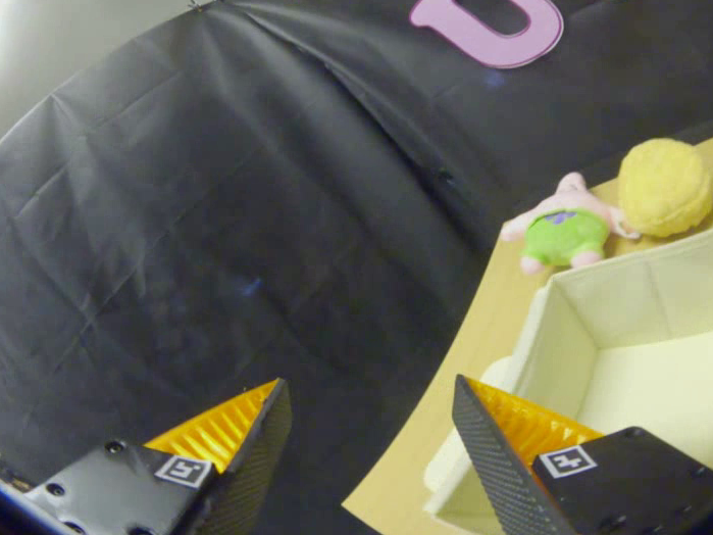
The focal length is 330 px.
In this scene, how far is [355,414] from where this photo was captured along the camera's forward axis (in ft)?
2.63

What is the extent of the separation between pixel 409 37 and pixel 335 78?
0.847 ft

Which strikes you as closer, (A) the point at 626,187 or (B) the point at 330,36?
(A) the point at 626,187

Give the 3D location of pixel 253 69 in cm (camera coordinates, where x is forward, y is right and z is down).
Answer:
(77.3, -30.8, -64.6)

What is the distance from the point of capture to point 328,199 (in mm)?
823

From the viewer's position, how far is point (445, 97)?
752mm

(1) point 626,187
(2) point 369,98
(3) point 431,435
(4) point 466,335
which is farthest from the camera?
(2) point 369,98

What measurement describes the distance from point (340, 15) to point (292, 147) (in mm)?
477

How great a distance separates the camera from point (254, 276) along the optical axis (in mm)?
751

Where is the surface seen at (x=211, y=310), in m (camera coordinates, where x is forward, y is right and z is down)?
(0.710, -0.331, 0.115)

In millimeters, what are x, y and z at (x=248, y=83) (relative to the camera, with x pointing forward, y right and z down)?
(768, -312, -584)

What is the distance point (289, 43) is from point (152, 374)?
109.3 cm

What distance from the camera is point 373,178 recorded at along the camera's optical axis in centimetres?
85.4

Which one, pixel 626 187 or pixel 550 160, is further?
pixel 550 160

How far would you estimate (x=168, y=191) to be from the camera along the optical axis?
69.3 cm

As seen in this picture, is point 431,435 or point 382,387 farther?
point 382,387

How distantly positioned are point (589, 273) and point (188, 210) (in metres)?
0.78

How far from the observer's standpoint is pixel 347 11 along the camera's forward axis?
655 mm

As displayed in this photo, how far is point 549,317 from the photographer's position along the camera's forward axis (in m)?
0.25

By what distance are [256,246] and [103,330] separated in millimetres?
457

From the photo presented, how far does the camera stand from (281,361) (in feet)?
2.48

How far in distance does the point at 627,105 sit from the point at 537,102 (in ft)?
0.76

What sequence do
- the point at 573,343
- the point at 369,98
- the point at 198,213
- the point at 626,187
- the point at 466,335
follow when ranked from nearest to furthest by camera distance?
the point at 573,343 → the point at 626,187 → the point at 466,335 → the point at 198,213 → the point at 369,98
